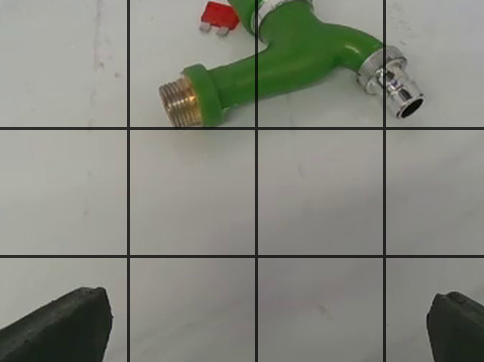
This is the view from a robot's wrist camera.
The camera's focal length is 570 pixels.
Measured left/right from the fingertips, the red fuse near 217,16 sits 2.6 centimetres left.
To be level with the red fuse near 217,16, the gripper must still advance 18.5 centimetres.
